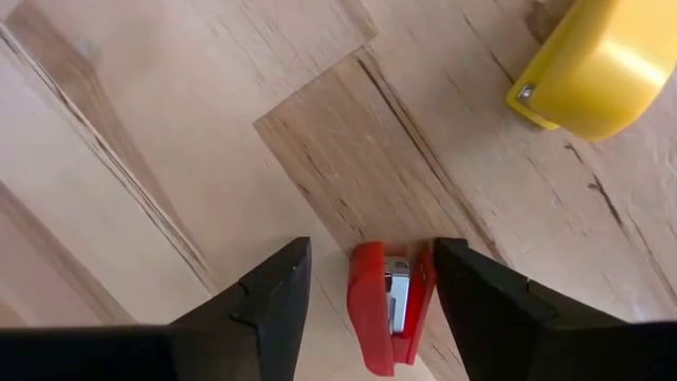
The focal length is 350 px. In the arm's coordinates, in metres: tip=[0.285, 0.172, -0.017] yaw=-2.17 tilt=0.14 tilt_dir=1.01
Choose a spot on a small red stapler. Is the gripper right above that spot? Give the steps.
Small red stapler: pixel (390, 305)
Where the gripper would land: (377, 251)
Gap right in the picture ≈ 0.005 m
Gap up in the picture ≈ -0.011 m
Picture right, in the arm's axes = (cos(yaw), sin(yaw)) = (cos(-2.17), sin(-2.17)) = (-0.564, -0.826)
Picture up, in the arm's axes = (-sin(yaw), cos(yaw)) = (0.826, -0.564)
Move = gap right × picture right + gap up × picture up = 0.005 × (-0.564, -0.826) + (-0.011) × (0.826, -0.564) = (-0.012, 0.002) m
Goal = tip + move = (0.285, 0.172) + (-0.012, 0.002) = (0.273, 0.174) m
Distance to move = √((-0.012)² + 0.002²) = 0.012 m
Lined up (within 0.02 m)? 0.012 < 0.02, so yes
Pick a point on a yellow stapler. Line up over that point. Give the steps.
Yellow stapler: pixel (592, 68)
Where the gripper would land: (377, 251)
Gap right in the picture ≈ 0.042 m
Gap up in the picture ≈ 0.055 m
Picture right, in the arm's axes = (cos(yaw), sin(yaw)) = (cos(-2.17), sin(-2.17)) = (-0.564, -0.826)
Picture up, in the arm's axes = (-sin(yaw), cos(yaw)) = (0.826, -0.564)
Move = gap right × picture right + gap up × picture up = 0.042 × (-0.564, -0.826) + 0.055 × (0.826, -0.564) = (0.022, -0.066) m
Goal = tip + move = (0.285, 0.172) + (0.022, -0.066) = (0.307, 0.106) m
Distance to move = √(0.022² + (-0.066)²) = 0.070 m
Lined up before moving (within 0.02 m)? 0.070 ≥ 0.02, so no
